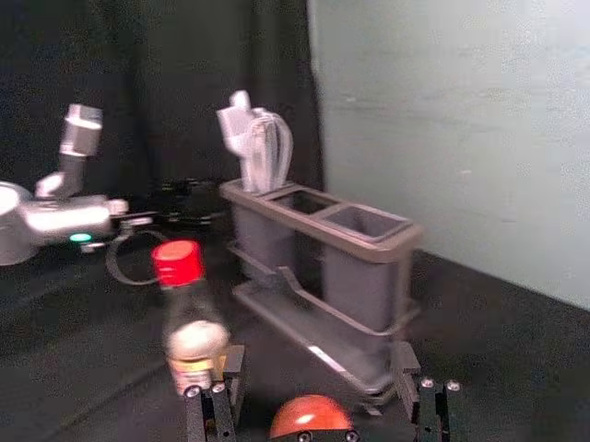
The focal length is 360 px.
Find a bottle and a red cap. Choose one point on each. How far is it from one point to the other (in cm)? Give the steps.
Bottle: at (195, 333), depth ≈ 26.6 cm
Red cap: at (179, 266), depth ≈ 25.3 cm
Difference in the image plane ≈ 5.2 cm
Depth difference = 26.6 − 25.3 = 1.3 cm
Distance = √(difference in the image plane² + depth difference²) = √(5.2² + 1.3²) = 5.4 cm
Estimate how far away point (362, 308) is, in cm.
31.5
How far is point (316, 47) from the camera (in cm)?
98.5
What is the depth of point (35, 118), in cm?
75.3
